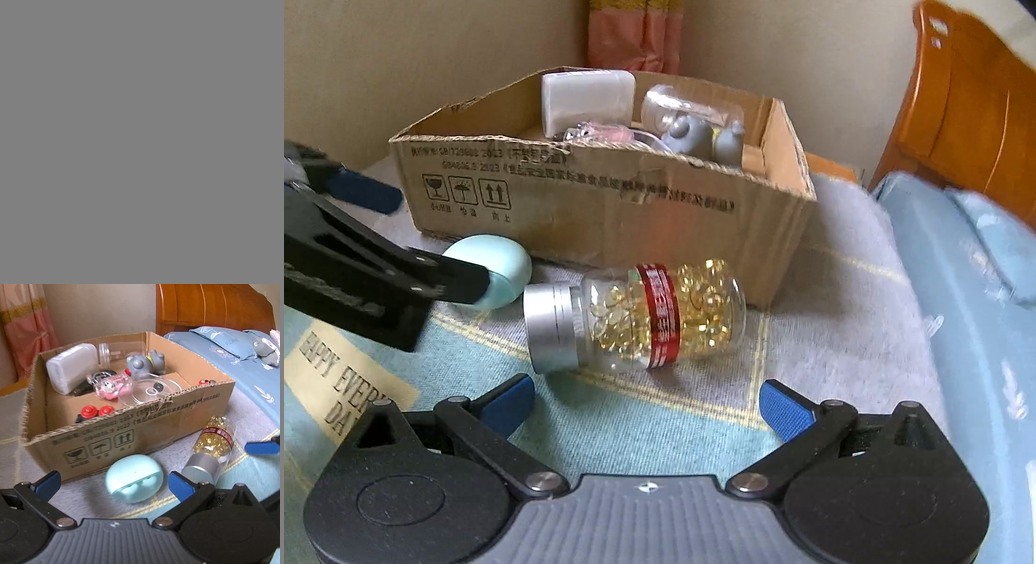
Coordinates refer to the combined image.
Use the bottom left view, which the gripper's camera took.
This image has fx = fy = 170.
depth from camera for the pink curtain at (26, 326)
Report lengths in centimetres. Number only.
56.8
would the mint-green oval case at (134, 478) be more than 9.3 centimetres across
no
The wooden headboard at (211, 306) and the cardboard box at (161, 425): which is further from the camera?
wooden headboard
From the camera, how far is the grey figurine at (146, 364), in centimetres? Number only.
25.8
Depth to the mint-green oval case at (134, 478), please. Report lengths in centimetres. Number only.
15.9
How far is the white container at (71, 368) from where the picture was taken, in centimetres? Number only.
24.4
